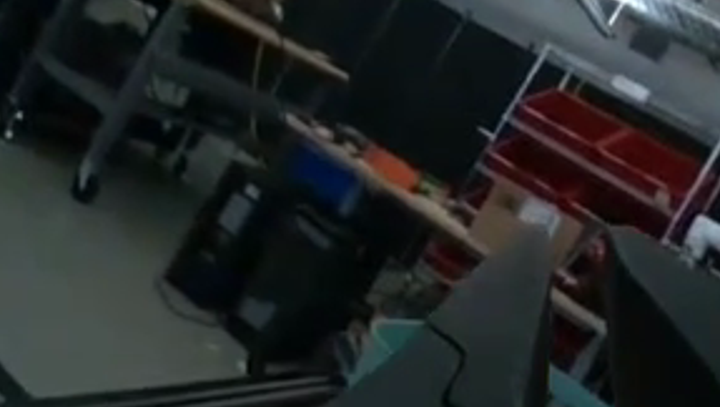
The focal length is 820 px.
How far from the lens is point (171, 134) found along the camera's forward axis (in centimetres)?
468.1

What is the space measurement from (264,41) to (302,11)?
678mm

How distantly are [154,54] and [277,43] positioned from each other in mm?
568

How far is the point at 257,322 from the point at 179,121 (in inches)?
56.15

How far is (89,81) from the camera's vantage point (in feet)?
12.621

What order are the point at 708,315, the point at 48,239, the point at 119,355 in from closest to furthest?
1. the point at 708,315
2. the point at 119,355
3. the point at 48,239

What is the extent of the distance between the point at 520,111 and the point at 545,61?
0.352 metres

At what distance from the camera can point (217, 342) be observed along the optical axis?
3.063 meters

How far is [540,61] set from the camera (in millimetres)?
4339

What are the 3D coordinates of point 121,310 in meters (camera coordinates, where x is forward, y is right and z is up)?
(2.923, -0.767, -0.344)

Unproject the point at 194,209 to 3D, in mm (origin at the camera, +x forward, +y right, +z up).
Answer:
(4336, -807, -21)

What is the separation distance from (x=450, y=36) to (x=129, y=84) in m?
1.672

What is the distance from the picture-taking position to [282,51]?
13.437ft

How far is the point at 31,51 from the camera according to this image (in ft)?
12.967

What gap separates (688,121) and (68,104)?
125.02 inches

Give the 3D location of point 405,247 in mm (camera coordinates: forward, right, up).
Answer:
(3481, 201, -181)

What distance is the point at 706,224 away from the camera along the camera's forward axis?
2.558m

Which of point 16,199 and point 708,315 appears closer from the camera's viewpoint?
point 708,315

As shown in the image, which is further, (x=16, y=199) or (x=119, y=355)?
(x=16, y=199)

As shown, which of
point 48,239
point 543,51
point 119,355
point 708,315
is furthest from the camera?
point 543,51

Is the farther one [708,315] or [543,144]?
[543,144]

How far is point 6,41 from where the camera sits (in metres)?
3.994

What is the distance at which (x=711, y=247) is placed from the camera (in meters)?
2.541
